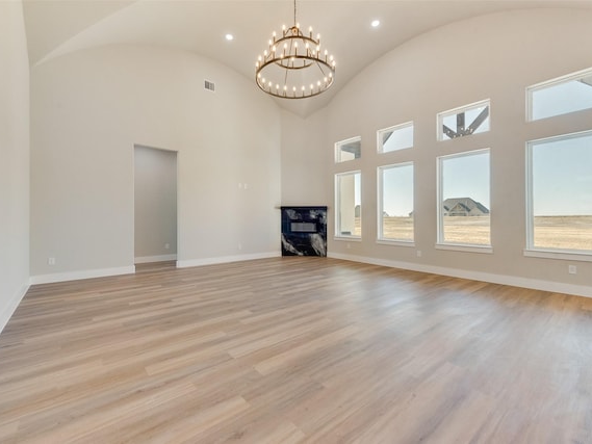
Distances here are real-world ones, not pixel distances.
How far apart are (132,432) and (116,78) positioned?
6.19 metres

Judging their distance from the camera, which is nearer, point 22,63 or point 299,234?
point 22,63

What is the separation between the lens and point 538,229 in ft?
15.0

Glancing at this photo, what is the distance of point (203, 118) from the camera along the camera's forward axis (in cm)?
658

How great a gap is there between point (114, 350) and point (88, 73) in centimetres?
534

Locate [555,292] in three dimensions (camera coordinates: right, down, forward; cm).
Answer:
(383, 105, 426)

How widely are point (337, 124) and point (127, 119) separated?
16.4 feet

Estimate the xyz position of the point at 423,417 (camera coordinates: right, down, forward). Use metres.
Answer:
(0.71, 1.09, 1.57)

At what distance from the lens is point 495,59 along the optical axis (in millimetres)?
4910

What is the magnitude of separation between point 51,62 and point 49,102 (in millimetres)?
707

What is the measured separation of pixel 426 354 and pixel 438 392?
53 cm

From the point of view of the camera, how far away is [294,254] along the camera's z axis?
317 inches

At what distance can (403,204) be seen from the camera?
636cm

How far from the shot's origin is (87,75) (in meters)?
5.06

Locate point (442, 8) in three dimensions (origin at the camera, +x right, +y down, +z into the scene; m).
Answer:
(2.63, -3.85, 5.11)

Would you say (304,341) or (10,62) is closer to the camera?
(304,341)

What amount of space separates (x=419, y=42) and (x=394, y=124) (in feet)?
5.45

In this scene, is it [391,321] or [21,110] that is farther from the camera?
[21,110]

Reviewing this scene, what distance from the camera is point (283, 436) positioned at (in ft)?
4.60

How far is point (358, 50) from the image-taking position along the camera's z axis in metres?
6.34

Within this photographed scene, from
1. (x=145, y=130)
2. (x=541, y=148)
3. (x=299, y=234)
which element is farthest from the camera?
(x=299, y=234)

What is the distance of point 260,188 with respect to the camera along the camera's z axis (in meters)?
7.72

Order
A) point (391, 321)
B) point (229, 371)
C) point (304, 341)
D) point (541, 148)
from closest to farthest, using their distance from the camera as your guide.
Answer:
1. point (229, 371)
2. point (304, 341)
3. point (391, 321)
4. point (541, 148)
